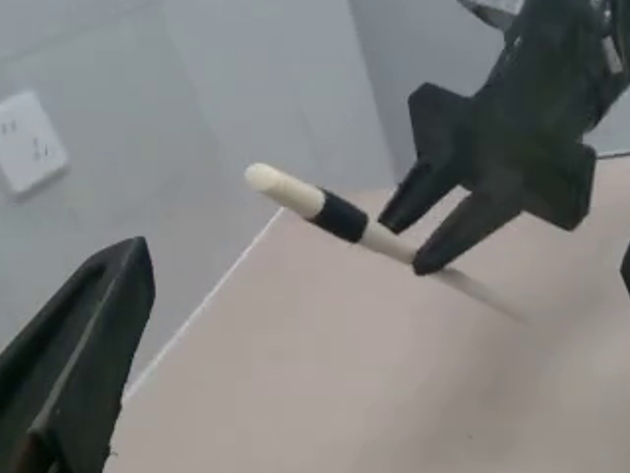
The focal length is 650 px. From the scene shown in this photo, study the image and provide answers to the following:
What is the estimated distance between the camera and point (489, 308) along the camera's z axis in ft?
2.42

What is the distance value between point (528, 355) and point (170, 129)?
0.59 m

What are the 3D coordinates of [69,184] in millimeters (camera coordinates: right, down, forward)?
(-281, -59, 756)

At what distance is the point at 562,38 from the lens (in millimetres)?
310

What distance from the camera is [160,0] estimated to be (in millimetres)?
943

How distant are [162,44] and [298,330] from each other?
0.45m

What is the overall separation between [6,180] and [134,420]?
0.976ft

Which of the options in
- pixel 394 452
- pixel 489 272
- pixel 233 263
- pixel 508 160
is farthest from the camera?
pixel 233 263

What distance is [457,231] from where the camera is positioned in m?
0.34

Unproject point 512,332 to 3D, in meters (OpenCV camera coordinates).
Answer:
(0.216, 0.104, 0.681)

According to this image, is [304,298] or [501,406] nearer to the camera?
[501,406]

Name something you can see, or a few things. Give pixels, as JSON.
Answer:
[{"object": "utensil", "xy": [329, 213]}]

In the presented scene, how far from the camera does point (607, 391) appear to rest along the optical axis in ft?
1.85

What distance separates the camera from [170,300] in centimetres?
87.9

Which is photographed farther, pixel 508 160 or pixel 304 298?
pixel 304 298

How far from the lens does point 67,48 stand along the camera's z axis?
2.555 ft

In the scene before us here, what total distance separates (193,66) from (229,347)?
1.461ft

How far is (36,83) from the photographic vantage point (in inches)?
28.81
